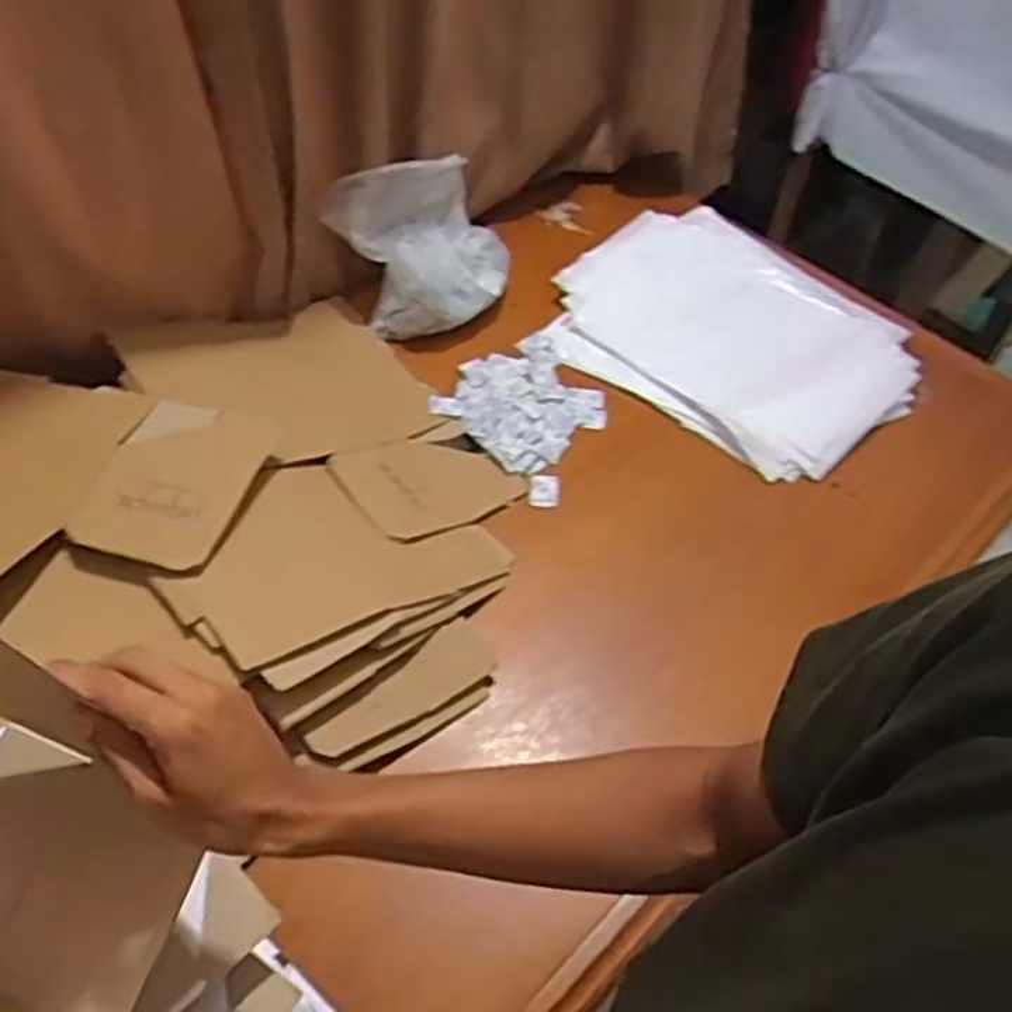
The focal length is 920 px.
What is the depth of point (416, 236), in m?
1.049
